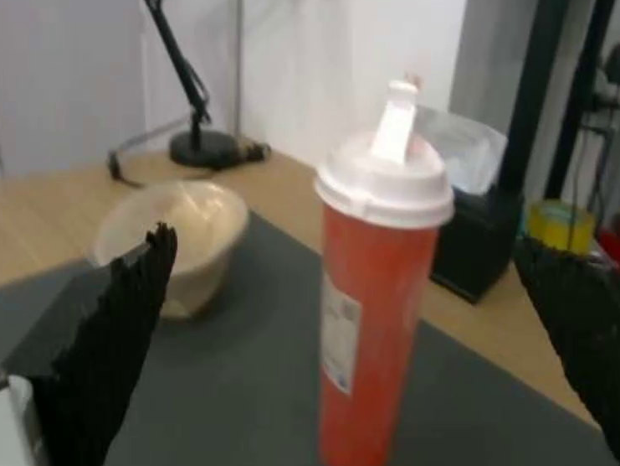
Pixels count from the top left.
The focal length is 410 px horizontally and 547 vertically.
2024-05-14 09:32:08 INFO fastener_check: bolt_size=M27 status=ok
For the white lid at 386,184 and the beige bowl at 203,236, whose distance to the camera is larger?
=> beige bowl
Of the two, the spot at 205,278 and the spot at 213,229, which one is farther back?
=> spot at 213,229
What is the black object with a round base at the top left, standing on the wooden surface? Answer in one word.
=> Lamp
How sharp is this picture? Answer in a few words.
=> Rather blurry overall
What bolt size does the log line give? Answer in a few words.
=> M27
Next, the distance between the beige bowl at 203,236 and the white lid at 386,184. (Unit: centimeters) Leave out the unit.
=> 35.1
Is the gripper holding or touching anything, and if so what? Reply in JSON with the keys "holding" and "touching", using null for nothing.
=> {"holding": null, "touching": null}
